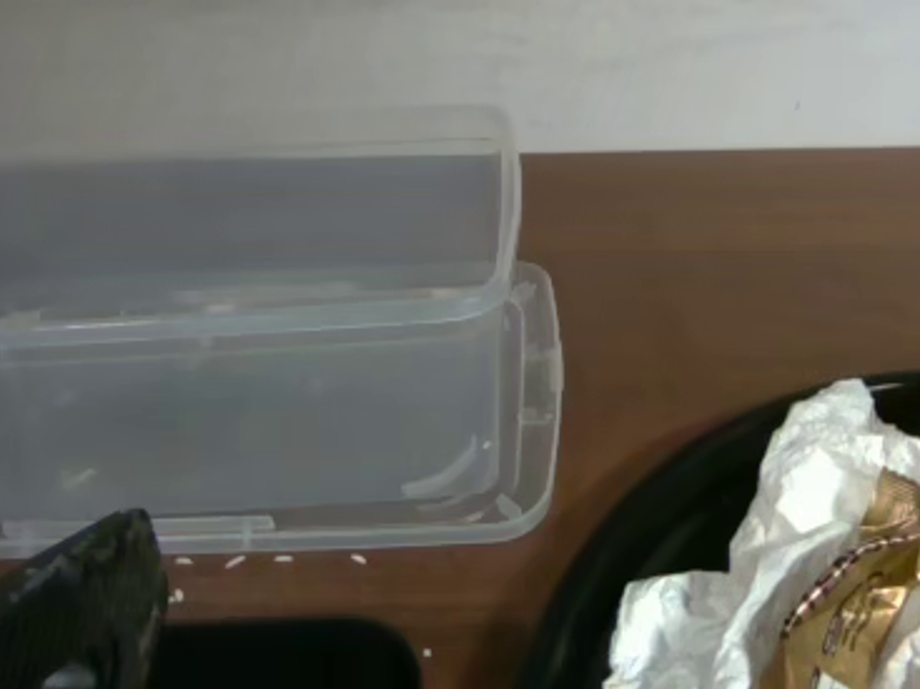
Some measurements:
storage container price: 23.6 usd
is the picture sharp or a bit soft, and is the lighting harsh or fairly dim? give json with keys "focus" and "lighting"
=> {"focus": "a bit soft", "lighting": "fairly dim"}
I need the approach-axis distance from the fingertips to the tub located at (211, 352).
=> 15.0cm
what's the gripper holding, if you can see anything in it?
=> nothing that i can see
Relative to my gripper, is the tub located at (211, 352) on the left or the right?
=> left
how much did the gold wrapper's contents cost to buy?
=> can't tell from the photo
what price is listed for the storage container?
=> 23.6 usd
